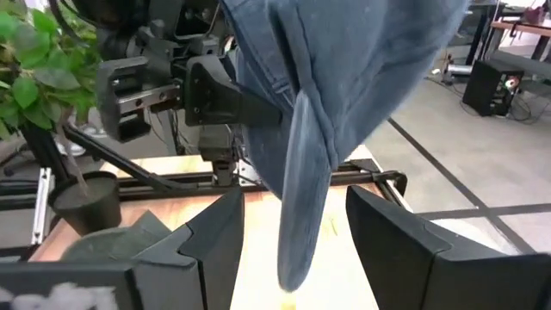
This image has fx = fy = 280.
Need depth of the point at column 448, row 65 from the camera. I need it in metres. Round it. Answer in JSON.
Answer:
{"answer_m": 4.03}
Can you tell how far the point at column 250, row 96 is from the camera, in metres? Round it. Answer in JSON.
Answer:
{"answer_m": 0.22}
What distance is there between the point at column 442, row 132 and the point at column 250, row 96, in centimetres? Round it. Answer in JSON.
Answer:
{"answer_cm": 300}
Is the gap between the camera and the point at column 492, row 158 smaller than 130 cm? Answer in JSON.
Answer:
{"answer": false}
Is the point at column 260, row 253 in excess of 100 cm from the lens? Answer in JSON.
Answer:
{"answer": false}
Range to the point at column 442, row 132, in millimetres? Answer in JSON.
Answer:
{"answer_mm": 2707}
